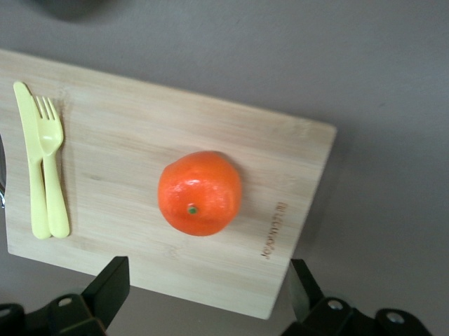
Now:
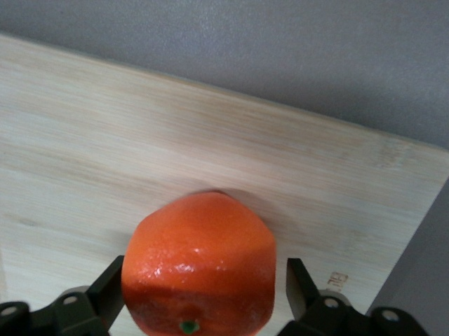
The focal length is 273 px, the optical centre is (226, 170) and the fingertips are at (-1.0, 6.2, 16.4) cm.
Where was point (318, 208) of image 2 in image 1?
[264, 161]
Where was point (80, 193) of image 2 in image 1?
[128, 158]
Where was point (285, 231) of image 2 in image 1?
[247, 176]
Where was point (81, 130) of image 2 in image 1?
[131, 120]
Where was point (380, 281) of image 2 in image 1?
[305, 206]
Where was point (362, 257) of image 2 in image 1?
[293, 191]
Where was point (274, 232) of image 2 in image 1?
[241, 177]
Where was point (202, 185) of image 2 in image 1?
[198, 149]
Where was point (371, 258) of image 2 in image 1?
[298, 192]
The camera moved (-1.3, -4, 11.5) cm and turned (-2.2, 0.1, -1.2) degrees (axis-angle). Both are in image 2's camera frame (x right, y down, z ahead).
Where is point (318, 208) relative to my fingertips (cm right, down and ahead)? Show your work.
In image 1: (264, 161)
Lens distortion: small
Without the rotation = (264, 161) rotated by (2.2, -0.1, 1.2) degrees = (264, 151)
Shift in y = 151 − 208 = -57 px
Pixels from centre = 151 − 170 = -19 px
Depth = (focal length × move down − pixels from centre × move ahead) ÷ shift = (273 × (-4) − (-19) × 11.5) ÷ (-57) = (-1092 − (-218.5)) ÷ (-57) = -873.5 ÷ (-57) = 15.3 cm
Right of the camera = (x − centre x) × depth ÷ focal length = (318 − 226) × 15.3 ÷ 273 = 5.2 cm
Down from the camera = (y − centre y) × depth ÷ focal length = (208 − 170) × 15.3 ÷ 273 = 2.1 cm
Offset = (right, down, depth) − fingertips = (5.2, 2.1, 15.3) − (-1.0, 6.2, 16.4) = (6.2, -4.1, -1.1) cm
Between the fingers? no
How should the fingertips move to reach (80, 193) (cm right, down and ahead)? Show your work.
In image 1: (128, 158)
Lens distortion: small
Without the rotation = (128, 158) rotated by (2.2, -0.1, 1.2) degrees = (128, 145)
Shift in x = 128 − 80 = 48 px
Pixels from centre = 128 − 226 = -98 px
Depth = (focal length × move right − pixels from centre × move ahead) ÷ shift = (273 × (-1.3) − (-98) × 11.5) ÷ 48 = (-354.9 − (-1127)) ÷ 48 = 772.1 ÷ 48 = 16.1 cm
Right of the camera = (x − centre x) × depth ÷ focal length = (80 − 226) × 16.1 ÷ 273 = -8.6 cm
Down from the camera = (y − centre y) × depth ÷ focal length = (193 − 170) × 16.1 ÷ 273 = 1.4 cm
Offset = (right, down, depth) − fingertips = (-8.6, 1.4, 16.1) − (-1.0, 6.2, 16.4) = (-7.6, -4.8, -0.3) cm
Between the fingers? no
